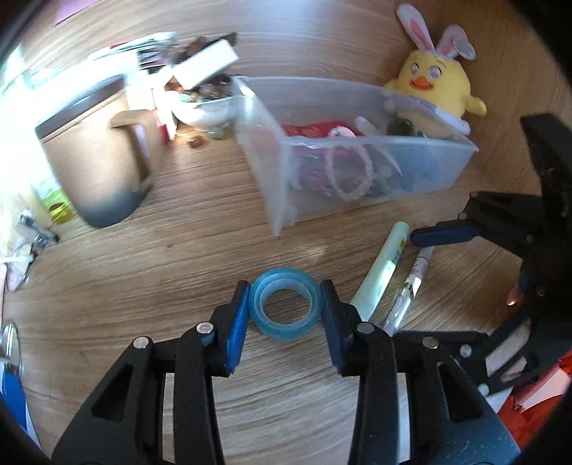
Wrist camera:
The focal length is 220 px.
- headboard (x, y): not found
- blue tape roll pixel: (284, 307)
